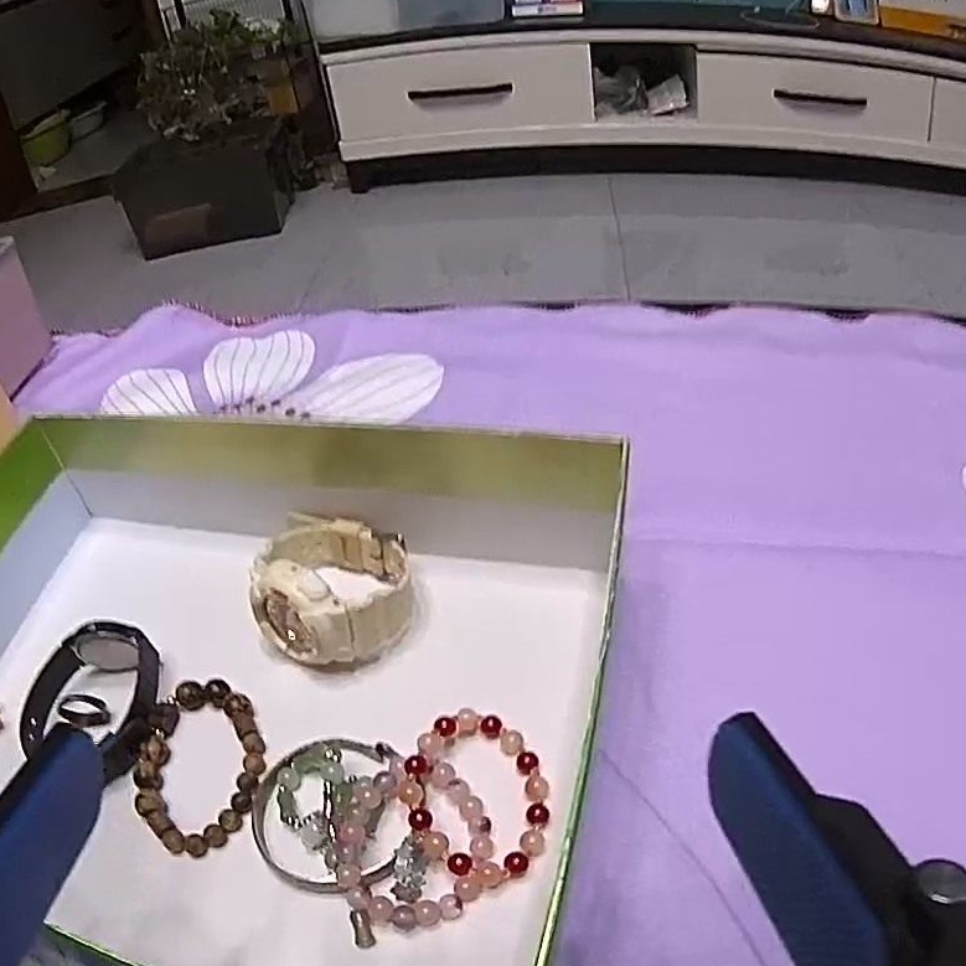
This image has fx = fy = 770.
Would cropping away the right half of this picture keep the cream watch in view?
yes

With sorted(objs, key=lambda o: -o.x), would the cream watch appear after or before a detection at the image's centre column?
after

